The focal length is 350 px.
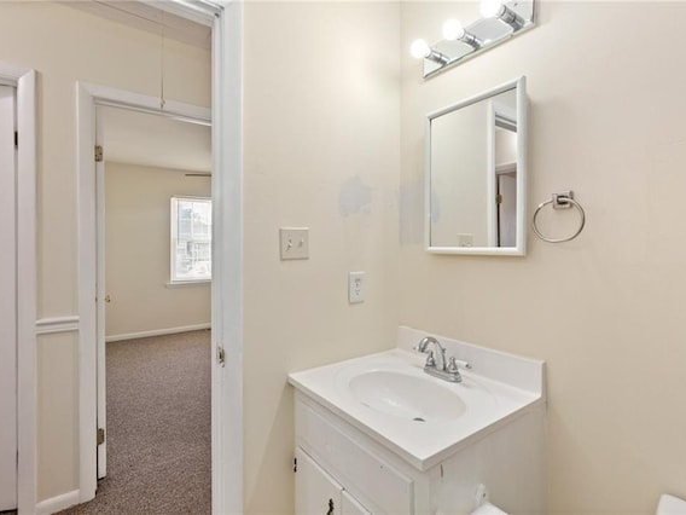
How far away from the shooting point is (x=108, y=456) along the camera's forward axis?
210cm

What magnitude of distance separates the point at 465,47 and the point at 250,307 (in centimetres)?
121

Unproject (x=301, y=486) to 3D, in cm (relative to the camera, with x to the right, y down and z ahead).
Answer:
(-14, 79, 120)

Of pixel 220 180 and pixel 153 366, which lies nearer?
pixel 220 180

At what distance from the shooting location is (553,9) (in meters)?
1.07

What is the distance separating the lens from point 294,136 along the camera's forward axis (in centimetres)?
125

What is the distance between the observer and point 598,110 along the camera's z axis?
98 centimetres

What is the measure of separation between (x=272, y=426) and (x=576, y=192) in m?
1.23

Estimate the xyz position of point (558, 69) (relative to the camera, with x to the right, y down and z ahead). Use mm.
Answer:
(653, -569, 1055)

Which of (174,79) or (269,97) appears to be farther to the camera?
(174,79)

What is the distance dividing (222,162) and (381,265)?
751 millimetres

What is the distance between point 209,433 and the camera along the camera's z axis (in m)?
2.37

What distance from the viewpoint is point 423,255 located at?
1.46 metres

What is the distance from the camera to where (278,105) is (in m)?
1.22

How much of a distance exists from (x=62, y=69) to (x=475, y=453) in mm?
2316

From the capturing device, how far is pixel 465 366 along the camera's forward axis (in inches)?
50.4

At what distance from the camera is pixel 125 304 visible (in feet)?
15.2

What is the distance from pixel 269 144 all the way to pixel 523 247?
91 centimetres

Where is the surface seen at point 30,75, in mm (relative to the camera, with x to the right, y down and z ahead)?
(-1418, -825, 1564)

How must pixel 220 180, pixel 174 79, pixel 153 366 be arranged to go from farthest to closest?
1. pixel 153 366
2. pixel 174 79
3. pixel 220 180

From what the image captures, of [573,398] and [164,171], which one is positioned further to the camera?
[164,171]

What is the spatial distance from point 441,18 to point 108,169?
4.60 metres

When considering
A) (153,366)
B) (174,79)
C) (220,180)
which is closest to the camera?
(220,180)
